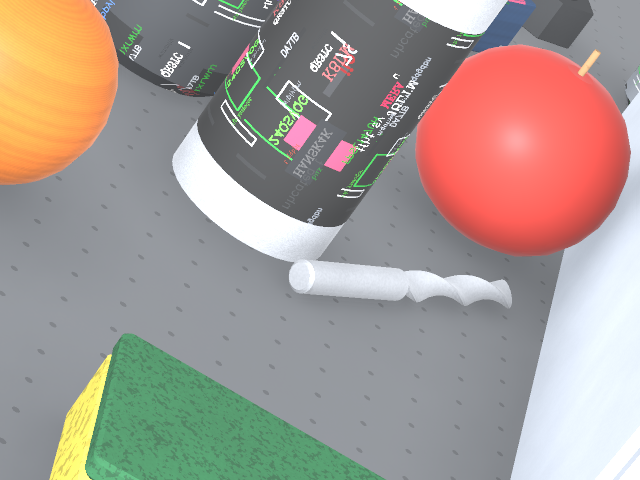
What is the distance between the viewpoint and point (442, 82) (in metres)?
0.702

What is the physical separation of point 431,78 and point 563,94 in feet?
0.345

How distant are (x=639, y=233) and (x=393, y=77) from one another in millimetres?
113

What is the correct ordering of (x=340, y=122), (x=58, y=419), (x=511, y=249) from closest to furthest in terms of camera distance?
1. (x=58, y=419)
2. (x=340, y=122)
3. (x=511, y=249)

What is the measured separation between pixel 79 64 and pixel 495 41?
40.7 cm

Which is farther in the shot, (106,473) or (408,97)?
(408,97)

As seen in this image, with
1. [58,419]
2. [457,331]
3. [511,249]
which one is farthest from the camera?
[511,249]

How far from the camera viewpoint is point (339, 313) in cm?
71.2

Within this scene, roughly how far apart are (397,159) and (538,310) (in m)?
0.080

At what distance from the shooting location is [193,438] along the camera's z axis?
54.1cm

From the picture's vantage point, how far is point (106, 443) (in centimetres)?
51.8

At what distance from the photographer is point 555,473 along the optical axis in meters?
0.639

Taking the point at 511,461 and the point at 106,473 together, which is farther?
the point at 511,461

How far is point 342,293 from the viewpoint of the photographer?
0.715 meters

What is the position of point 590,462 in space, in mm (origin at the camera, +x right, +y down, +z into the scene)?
(71, 58, 609)

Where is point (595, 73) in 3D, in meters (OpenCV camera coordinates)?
(0.127, -0.077, 1.073)

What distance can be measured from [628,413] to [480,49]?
41.0 cm

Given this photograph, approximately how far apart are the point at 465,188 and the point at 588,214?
0.143ft

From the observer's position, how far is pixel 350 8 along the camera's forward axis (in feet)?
2.236

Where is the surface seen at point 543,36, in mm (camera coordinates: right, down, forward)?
(102, -93, 1064)

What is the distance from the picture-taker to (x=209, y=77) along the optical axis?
76.7 centimetres

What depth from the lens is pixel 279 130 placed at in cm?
69.8
